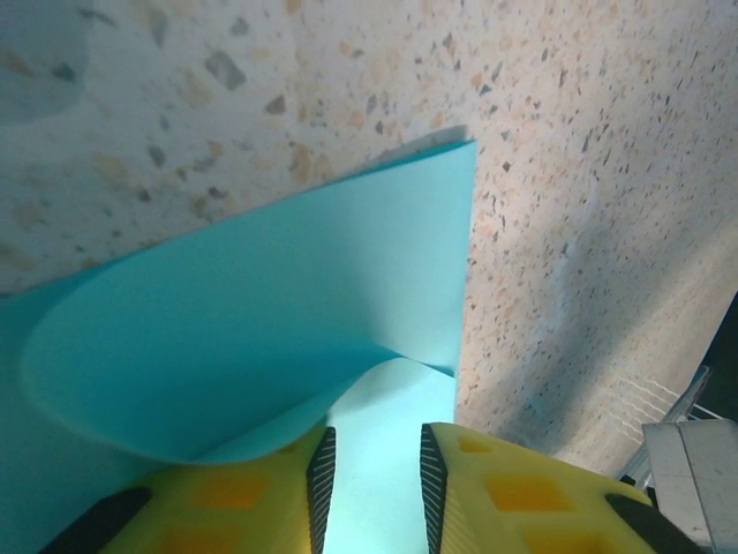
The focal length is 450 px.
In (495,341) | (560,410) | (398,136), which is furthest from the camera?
(560,410)

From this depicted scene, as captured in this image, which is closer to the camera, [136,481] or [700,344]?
[136,481]

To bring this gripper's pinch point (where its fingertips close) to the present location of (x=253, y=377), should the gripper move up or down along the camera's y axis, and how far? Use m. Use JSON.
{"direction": "up", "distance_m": 0.018}

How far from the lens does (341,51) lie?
6.1 cm

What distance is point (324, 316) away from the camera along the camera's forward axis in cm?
7.9

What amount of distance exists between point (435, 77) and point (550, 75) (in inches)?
1.40

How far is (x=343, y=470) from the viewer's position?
0.102m

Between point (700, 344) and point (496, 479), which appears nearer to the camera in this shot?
point (496, 479)

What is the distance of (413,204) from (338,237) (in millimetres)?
17

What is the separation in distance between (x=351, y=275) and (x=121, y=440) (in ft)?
0.140

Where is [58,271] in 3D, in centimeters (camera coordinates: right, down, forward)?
(-3.5, -0.1, 4.9)

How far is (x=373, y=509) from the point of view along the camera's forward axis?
11.9 centimetres

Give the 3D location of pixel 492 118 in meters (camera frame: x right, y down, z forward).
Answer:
(0.024, -0.031, 0.087)

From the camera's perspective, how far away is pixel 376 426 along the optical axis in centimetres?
10.3

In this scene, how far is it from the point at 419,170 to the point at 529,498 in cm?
5.4

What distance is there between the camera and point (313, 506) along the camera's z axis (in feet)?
0.256

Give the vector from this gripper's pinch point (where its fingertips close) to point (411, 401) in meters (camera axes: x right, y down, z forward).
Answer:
(0.009, -0.004, 0.016)

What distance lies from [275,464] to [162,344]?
26mm

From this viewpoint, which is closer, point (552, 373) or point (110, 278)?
point (110, 278)

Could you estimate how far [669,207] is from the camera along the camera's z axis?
0.604 feet

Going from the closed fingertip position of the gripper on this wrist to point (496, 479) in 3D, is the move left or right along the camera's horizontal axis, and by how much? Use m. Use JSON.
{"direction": "right", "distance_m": 0.018}

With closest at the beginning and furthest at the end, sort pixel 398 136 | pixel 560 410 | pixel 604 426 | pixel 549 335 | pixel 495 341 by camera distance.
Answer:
pixel 398 136, pixel 495 341, pixel 549 335, pixel 560 410, pixel 604 426

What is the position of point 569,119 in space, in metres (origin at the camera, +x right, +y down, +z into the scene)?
(0.048, -0.037, 0.106)

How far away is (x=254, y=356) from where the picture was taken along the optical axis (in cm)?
7.2

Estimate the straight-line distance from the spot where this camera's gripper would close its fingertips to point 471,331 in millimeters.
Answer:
40

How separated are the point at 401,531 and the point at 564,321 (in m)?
0.088

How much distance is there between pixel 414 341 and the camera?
100 millimetres
